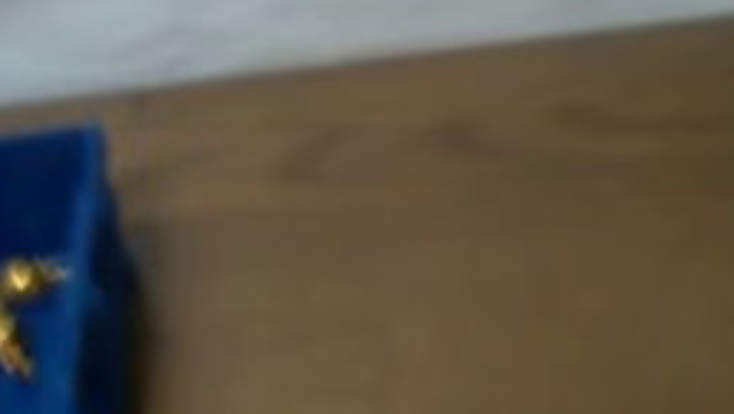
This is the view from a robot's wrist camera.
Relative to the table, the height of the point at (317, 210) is 0.0 cm.
